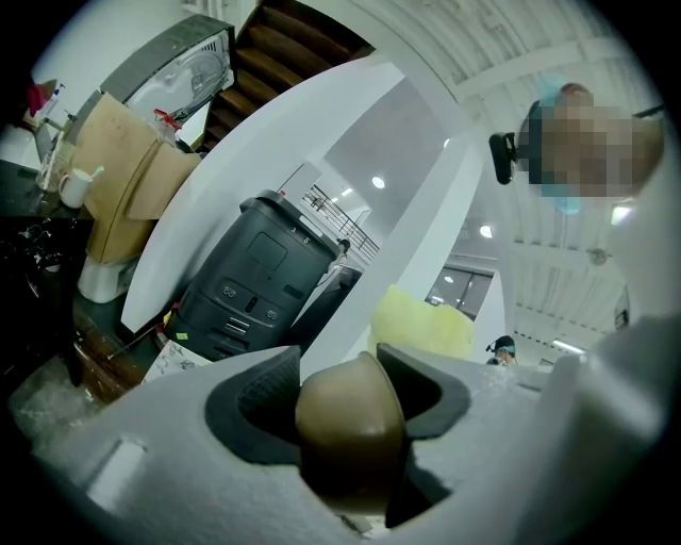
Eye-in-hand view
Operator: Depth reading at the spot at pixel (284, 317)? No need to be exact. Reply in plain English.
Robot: The camera is separated from the spot at pixel (284, 317) by 0.8 m.
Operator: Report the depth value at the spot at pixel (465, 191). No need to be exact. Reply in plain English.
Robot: From the look of it, the spot at pixel (465, 191) is 0.7 m from the camera.
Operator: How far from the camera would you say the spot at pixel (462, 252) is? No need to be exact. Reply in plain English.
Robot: The spot at pixel (462, 252) lies at roughly 5.4 m from the camera.
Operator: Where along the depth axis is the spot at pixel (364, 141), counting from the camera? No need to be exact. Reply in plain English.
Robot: The spot at pixel (364, 141) is at a depth of 3.9 m.
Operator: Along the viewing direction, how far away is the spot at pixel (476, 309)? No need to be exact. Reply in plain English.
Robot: The camera sees the spot at pixel (476, 309) at a depth of 4.5 m.
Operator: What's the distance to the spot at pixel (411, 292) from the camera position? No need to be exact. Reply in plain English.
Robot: The spot at pixel (411, 292) appears at a camera distance of 0.6 m.
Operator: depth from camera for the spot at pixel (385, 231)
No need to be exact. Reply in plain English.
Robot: The image puts the spot at pixel (385, 231) at a depth of 6.4 m.
